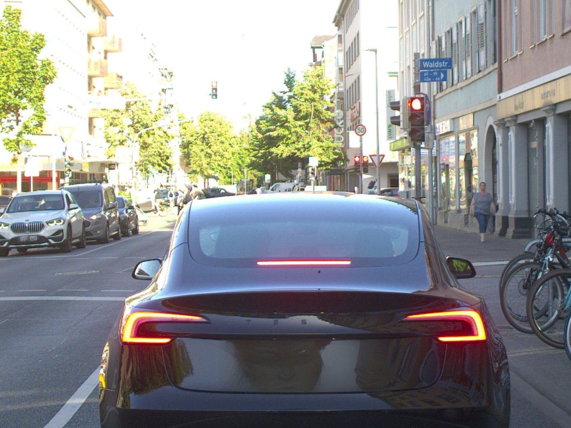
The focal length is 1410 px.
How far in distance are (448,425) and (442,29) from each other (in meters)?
51.6

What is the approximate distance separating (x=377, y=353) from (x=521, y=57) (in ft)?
112

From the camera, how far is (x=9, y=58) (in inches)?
1747

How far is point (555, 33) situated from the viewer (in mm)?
34100

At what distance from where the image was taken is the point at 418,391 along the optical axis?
225 inches

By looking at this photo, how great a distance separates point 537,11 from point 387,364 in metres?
31.2

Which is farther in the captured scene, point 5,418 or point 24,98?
point 24,98

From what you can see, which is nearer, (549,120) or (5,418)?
(5,418)

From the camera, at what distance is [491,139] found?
43771 mm

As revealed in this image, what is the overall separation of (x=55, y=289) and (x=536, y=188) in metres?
19.4

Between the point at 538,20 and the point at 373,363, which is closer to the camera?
the point at 373,363

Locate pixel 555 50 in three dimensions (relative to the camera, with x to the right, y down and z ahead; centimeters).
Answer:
(642, -385, 3355)

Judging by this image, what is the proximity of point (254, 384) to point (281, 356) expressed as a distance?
0.16 m

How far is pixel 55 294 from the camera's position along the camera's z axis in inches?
772

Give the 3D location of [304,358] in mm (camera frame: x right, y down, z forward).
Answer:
(79, 583, 5745)

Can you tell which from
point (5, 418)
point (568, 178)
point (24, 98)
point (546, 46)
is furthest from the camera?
point (24, 98)

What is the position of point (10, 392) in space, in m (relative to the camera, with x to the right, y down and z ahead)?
(-2.04, 1.31, 10.52)

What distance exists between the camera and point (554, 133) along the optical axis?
115 ft

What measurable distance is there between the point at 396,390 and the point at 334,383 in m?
0.26

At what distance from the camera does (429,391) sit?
5.73 m

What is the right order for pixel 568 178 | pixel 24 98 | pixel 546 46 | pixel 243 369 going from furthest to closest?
1. pixel 24 98
2. pixel 546 46
3. pixel 568 178
4. pixel 243 369

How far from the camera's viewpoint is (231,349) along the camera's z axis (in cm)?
582

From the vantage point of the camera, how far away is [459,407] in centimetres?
569
